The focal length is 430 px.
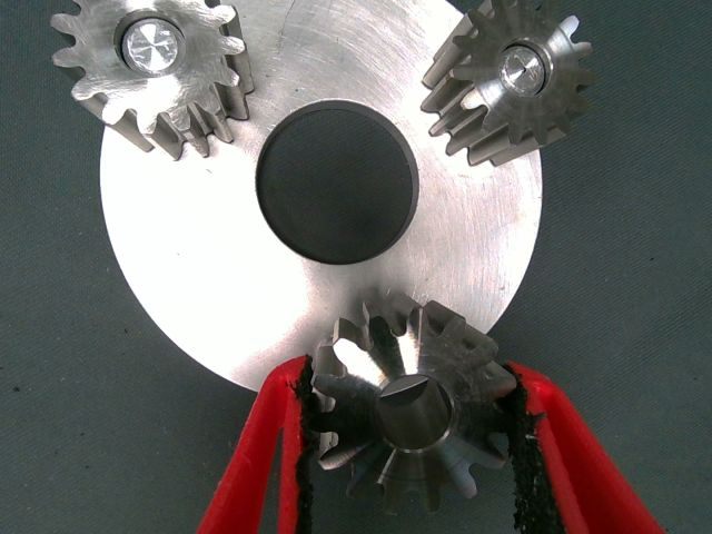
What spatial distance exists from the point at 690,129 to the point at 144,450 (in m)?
0.22

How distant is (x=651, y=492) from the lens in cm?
16.1

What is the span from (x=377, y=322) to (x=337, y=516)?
8.7cm

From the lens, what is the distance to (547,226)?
15.0 cm

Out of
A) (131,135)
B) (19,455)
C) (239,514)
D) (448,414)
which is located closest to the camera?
(239,514)

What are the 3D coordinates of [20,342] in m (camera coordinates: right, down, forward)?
(-0.099, 0.020, 0.123)

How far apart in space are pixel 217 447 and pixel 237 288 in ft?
0.17

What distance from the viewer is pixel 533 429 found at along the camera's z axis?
78 millimetres

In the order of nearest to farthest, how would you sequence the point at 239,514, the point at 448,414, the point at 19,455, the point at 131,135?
the point at 239,514, the point at 448,414, the point at 131,135, the point at 19,455

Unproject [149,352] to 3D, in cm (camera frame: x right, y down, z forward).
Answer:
(-6.4, 2.4, 12.9)

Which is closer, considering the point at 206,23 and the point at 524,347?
the point at 206,23

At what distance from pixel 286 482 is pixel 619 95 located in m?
0.17

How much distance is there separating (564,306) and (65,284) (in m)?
0.16

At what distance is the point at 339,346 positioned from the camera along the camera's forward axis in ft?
0.28

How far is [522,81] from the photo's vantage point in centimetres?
11.1

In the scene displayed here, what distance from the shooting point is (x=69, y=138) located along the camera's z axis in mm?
124

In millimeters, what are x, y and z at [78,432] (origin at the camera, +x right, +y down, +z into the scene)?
(-84, 48, 127)

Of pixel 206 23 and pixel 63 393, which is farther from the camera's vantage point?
pixel 63 393

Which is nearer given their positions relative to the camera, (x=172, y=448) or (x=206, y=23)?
(x=206, y=23)

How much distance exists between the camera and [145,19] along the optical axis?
0.322ft

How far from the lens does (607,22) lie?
0.502 feet

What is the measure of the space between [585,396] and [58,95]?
19.6 centimetres

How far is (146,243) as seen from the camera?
0.400 feet
